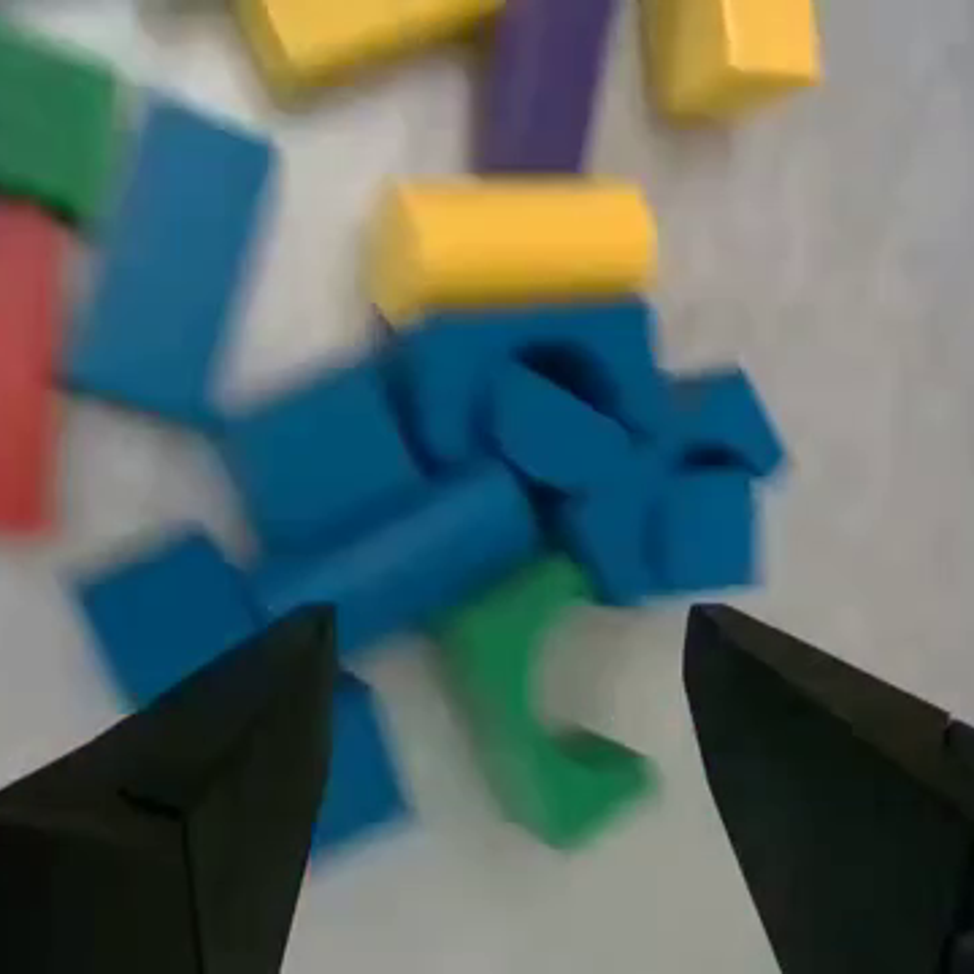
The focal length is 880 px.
> If the camera rolled a full turn around its lens axis, which side of the image would the blue block at pixel 177,234 be on, left or right?
left
> Drawing a vertical line through the purple bar, how many of the blue block at pixel 177,234 and the purple bar lie strictly to its right in the picture: none or one?
none
